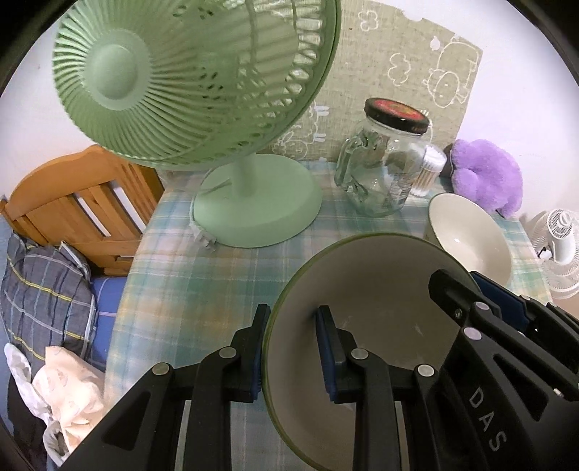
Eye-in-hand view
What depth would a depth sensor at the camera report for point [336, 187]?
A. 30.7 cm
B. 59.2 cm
A. 30.7 cm

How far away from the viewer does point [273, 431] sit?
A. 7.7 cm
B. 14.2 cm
B. 14.2 cm

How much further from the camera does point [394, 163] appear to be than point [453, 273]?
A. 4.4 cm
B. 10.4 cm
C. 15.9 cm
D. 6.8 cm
B. 10.4 cm

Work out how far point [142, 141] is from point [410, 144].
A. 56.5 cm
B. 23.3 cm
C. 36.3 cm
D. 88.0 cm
B. 23.3 cm

